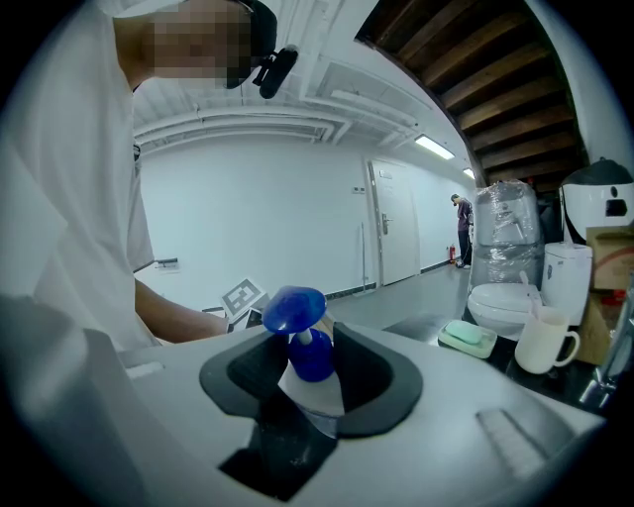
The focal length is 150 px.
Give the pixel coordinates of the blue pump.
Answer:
(296, 311)

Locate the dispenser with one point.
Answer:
(315, 392)

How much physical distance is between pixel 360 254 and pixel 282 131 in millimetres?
1956

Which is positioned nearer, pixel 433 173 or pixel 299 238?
pixel 299 238

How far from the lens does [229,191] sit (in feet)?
5.17

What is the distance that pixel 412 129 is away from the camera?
159.3cm

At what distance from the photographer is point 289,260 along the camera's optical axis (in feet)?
5.85

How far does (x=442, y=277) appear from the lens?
2081 mm

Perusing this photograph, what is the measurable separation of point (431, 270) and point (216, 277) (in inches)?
138.90

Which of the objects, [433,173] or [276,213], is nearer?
[276,213]

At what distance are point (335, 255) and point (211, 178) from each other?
6.007 feet

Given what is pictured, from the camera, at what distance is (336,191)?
1934 mm

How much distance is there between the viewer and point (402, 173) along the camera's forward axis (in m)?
2.26

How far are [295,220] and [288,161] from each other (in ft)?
2.57

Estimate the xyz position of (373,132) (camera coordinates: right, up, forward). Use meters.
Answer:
(0.985, 1.908, 1.966)

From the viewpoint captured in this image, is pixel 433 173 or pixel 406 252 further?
pixel 433 173

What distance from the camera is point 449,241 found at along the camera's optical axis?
2.70 m

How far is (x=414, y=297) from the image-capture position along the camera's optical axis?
1.70 metres

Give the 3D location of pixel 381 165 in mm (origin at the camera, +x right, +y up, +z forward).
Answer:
(1117, 1366, 2130)
